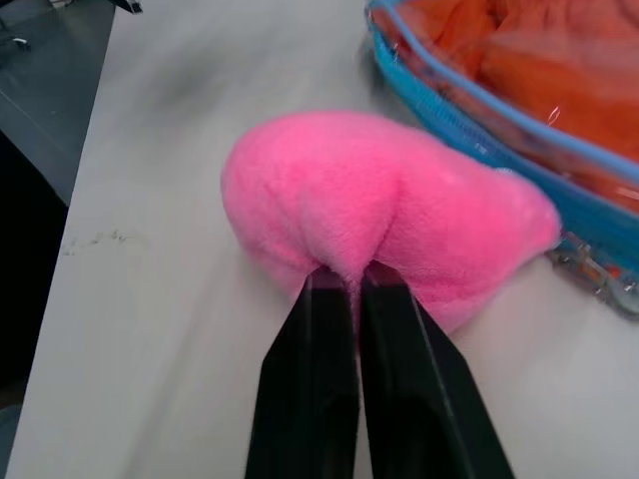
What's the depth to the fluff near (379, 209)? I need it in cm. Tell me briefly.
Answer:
Seen from the camera, the fluff near (379, 209) lies at a depth of 9.1 centimetres.
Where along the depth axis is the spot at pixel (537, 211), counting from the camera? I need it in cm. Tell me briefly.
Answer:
Along the camera's viewing axis, the spot at pixel (537, 211) is 11.3 centimetres out.
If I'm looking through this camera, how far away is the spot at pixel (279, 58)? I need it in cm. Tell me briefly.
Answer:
Along the camera's viewing axis, the spot at pixel (279, 58) is 27.4 centimetres out.
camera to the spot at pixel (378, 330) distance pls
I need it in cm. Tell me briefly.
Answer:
Measured from the camera, the spot at pixel (378, 330) is 6.8 centimetres away.
